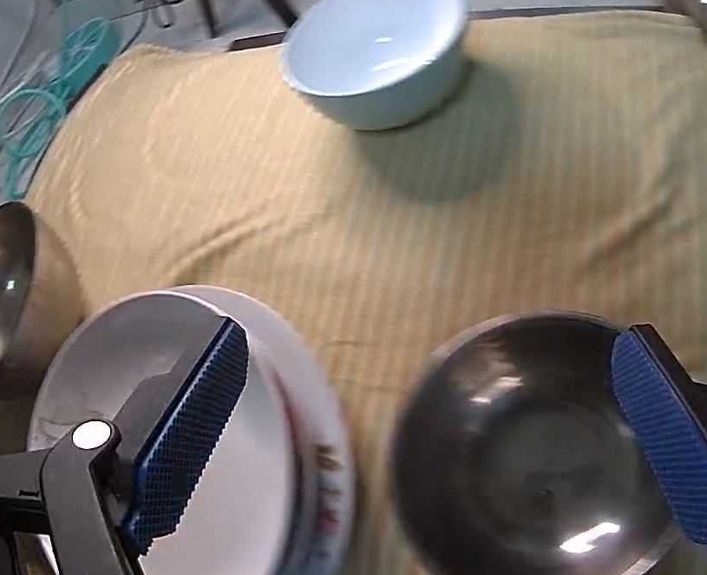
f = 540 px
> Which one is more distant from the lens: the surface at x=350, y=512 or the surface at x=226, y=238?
the surface at x=226, y=238
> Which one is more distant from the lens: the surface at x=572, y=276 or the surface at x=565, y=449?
the surface at x=572, y=276
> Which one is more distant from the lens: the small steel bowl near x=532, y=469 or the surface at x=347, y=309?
the surface at x=347, y=309
